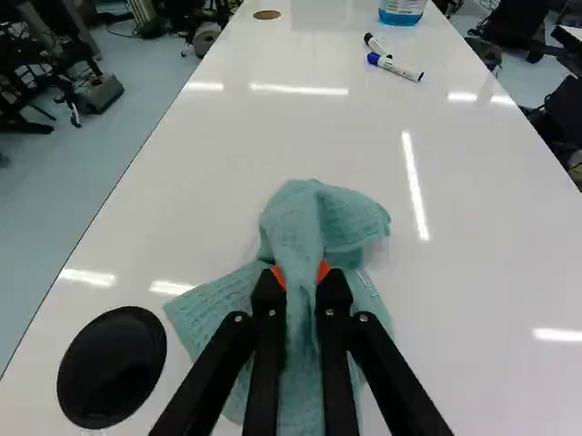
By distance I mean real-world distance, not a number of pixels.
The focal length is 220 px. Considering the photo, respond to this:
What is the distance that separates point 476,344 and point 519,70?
3.312 metres

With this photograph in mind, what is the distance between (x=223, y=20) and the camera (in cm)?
192.4

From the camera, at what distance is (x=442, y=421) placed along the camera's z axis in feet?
0.257

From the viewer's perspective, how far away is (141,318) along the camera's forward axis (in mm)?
177

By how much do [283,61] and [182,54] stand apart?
8.478ft

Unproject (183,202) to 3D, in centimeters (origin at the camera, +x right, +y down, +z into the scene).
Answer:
(-13.8, -3.0, 25.6)

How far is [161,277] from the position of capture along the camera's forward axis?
0.678 ft

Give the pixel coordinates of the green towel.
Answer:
[319, 218]

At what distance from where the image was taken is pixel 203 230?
0.236 metres

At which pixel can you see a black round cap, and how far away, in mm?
(112,367), 155 mm

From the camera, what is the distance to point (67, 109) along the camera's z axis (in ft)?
5.682

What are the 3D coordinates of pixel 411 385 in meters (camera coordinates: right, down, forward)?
(0.047, 0.066, 0.090)

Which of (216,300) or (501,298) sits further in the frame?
(501,298)

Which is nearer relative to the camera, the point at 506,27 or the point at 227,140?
the point at 227,140

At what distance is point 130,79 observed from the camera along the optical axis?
6.463 ft

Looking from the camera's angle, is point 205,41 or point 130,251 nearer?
point 130,251

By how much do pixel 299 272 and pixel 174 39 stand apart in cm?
352.2

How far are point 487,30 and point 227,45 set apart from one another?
348.9 centimetres

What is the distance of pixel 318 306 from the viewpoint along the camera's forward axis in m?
0.124
